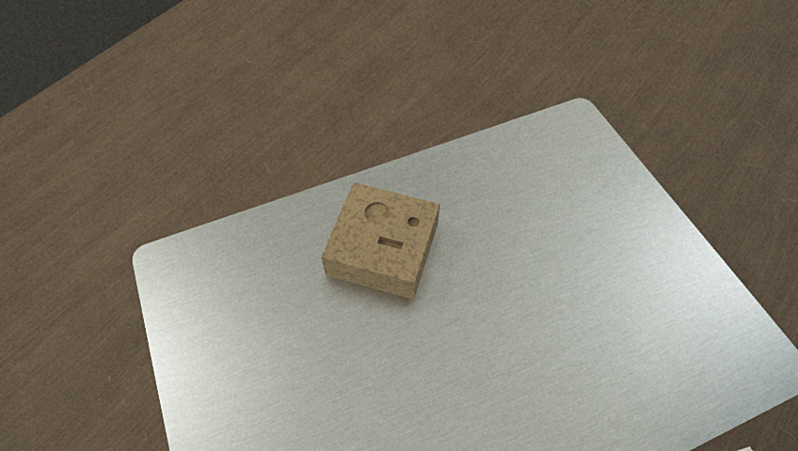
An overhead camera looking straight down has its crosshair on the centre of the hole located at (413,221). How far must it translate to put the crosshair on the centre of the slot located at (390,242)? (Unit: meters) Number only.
0.025
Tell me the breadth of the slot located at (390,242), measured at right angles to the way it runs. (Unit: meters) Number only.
0.006
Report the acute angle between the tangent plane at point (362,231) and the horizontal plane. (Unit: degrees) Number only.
0
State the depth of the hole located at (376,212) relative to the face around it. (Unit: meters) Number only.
0.003
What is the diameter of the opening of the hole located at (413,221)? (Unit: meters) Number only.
0.009
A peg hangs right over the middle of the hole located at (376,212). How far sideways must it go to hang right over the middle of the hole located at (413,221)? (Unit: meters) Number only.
0.028
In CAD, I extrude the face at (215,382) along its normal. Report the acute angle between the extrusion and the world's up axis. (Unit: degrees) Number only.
0
